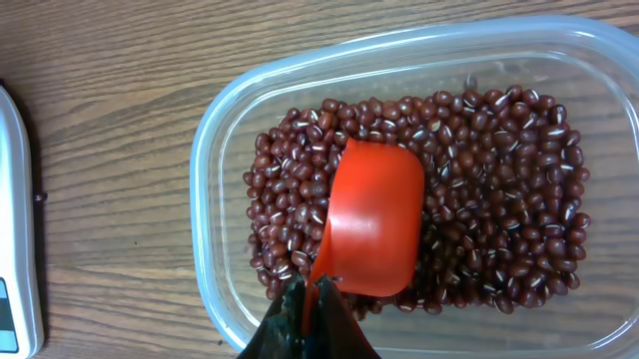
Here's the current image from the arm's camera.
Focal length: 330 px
Prompt: What's the camera's distance to the beans at [499, 199]? Answer in cm.
Response: 12.6

Prompt: Work out how far the red-orange scoop at [374, 219] is from the camera's viewpoint. Answer in cm.
Response: 10.7

Prompt: Camera-to-spot at pixel [609, 139] range? Answer in cm.
Response: 15.2

Prompt: The spot at pixel [337, 228] — depth? Answer in cm.
Response: 10.7

Prompt: Tell me how far it is between the beans at [499, 199] and the red-orange scoop at [374, 219]. Answer in cm.
Response: 5.6

Prompt: Please tell me the depth of the spot at pixel [620, 55] as seen from the camera. Answer in cm.
Response: 15.0

Prompt: What's the length of the vector from the spot at pixel [304, 148] to the spot at pixel [337, 228]? Answer in cm.
Response: 4.4

Prompt: Depth estimate for the spot at pixel [430, 116], please. Answer in cm.
Response: 13.1

